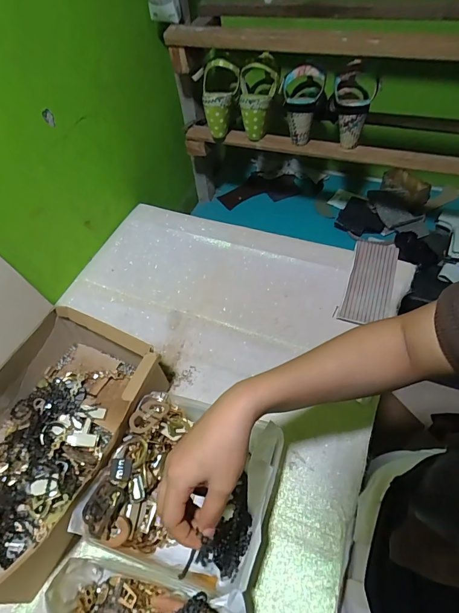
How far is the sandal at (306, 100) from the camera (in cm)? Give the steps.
Endpoints: (315, 66), (292, 143)
Actual size ≈ 16.0 cm
Size in pixels = √((315 - 292)² + (143 - 66)²) = 80 px
Focal length ≈ 370 px
Distance from the camera = focal length × actual size / size in pixels = 370 × 16.0 / 80 = 74.0 cm
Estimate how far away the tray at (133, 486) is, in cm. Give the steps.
Endpoints: (73, 510), (255, 562)
Actual size ≈ 24.0 cm
Size in pixels = √((255 - 73)² + (562 - 510)²) = 189 px
Distance from the camera = focal length × actual size / size in pixels = 370 × 24.0 / 189 = 47.0 cm
